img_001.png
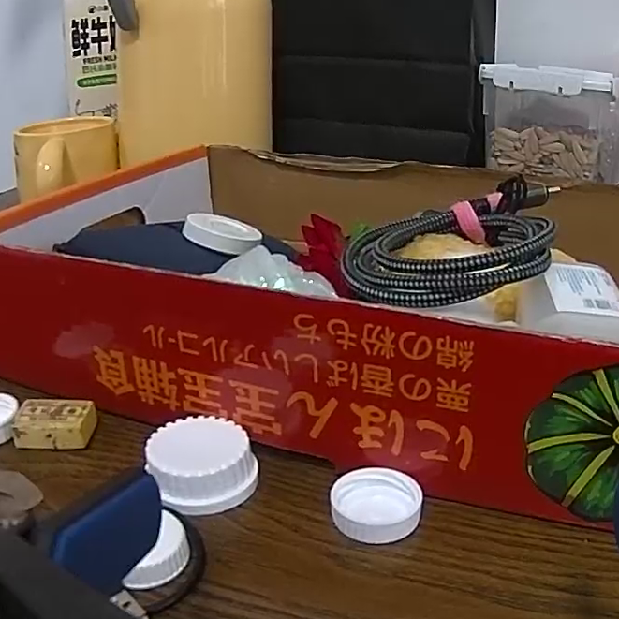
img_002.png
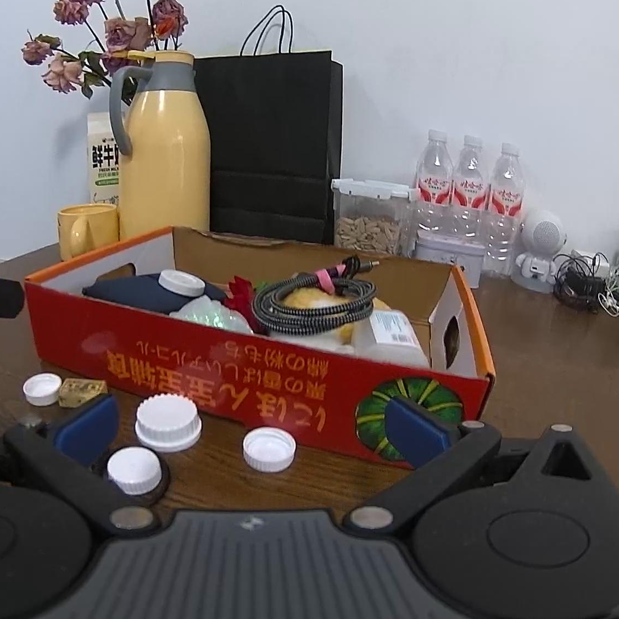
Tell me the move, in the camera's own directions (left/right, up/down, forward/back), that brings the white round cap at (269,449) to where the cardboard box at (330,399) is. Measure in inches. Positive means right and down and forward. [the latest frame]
(+1.3, -1.2, -0.3)
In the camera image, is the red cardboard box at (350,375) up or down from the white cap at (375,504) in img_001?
up
